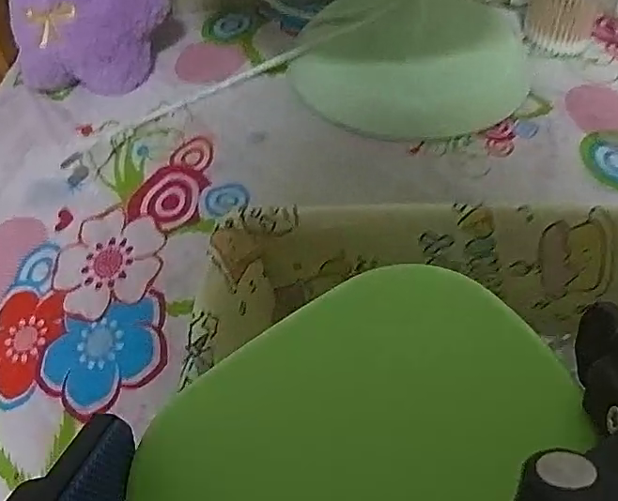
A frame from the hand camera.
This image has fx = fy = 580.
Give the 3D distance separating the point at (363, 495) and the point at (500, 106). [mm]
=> Just about 317 millimeters.
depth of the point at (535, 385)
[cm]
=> I'd say 10.0 centimeters.
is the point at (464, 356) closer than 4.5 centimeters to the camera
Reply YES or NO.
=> NO.
